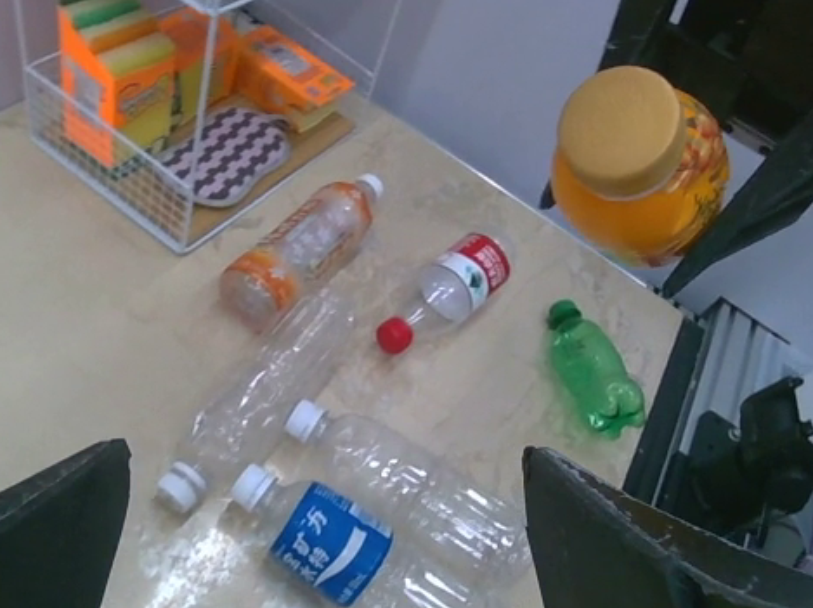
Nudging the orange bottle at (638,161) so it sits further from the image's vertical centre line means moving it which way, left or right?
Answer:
Right.
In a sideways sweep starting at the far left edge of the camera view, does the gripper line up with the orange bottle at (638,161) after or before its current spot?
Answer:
After.
